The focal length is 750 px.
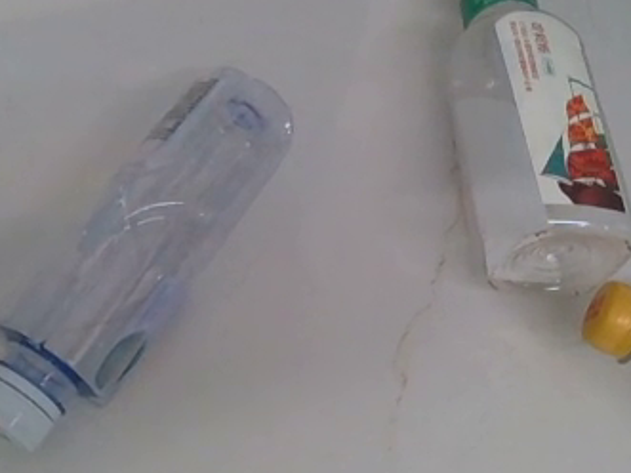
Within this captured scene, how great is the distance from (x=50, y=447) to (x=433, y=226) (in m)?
0.201

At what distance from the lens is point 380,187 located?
37.9 cm

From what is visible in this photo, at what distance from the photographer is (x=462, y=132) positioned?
385 millimetres

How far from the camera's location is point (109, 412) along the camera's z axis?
0.993 feet

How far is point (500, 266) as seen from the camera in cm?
33.6

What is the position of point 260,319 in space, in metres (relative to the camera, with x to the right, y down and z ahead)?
(-0.025, 0.037, 0.334)

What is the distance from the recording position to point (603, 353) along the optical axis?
12.60 inches

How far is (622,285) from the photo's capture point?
1.039 ft

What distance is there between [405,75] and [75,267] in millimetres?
224

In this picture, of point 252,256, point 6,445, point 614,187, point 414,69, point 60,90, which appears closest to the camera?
point 6,445

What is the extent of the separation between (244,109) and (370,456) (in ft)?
0.516

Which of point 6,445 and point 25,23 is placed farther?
point 25,23

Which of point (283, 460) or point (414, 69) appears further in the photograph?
point (414, 69)

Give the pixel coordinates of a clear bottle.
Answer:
[142,246]

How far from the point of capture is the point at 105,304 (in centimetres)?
27.9

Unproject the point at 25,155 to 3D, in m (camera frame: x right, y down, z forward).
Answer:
(-0.142, -0.039, 0.357)

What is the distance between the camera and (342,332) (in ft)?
1.103

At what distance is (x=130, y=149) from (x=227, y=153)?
0.226 ft
